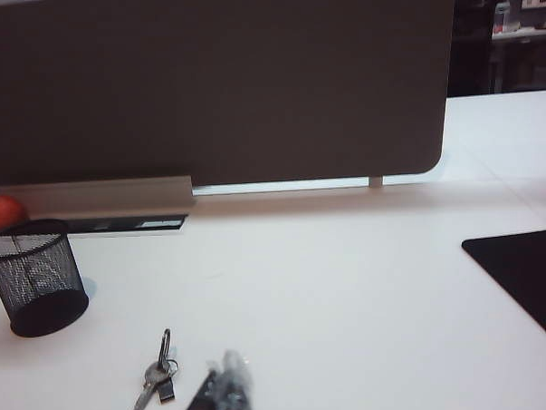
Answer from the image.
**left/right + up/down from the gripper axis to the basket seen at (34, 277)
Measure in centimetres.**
left: 23.0 centimetres / down: 19.5 centimetres

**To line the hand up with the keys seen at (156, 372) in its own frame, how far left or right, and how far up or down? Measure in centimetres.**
left: 8.9 centimetres / down: 23.1 centimetres

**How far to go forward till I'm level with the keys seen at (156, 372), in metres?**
0.179 metres

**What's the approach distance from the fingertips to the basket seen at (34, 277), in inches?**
10.4 inches

